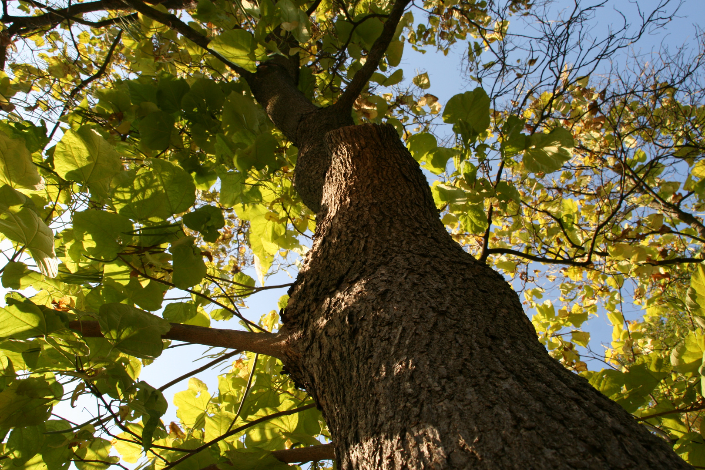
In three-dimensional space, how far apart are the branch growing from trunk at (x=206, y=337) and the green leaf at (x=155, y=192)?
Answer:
39.9 cm
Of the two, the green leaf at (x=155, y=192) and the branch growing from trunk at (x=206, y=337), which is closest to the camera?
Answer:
The branch growing from trunk
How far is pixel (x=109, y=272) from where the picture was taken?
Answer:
115.7 cm
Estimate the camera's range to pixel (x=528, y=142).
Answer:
152.3 cm
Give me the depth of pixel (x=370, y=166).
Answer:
116.8 cm
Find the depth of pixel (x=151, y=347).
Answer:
88.3 cm
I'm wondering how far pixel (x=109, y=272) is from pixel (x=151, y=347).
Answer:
38.5 cm
